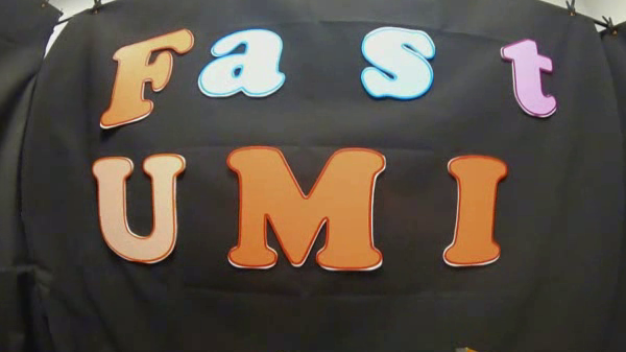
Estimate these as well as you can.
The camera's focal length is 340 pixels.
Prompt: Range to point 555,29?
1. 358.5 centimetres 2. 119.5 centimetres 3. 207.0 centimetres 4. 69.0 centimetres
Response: 4

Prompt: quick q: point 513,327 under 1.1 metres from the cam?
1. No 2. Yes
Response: 2

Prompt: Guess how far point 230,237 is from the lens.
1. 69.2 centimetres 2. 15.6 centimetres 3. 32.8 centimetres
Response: 1

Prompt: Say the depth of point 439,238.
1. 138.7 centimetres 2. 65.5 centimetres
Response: 2

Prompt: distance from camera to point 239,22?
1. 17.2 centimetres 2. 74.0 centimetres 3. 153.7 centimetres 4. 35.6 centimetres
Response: 2

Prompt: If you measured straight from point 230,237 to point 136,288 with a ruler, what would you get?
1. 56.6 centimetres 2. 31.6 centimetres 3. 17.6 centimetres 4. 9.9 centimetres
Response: 2

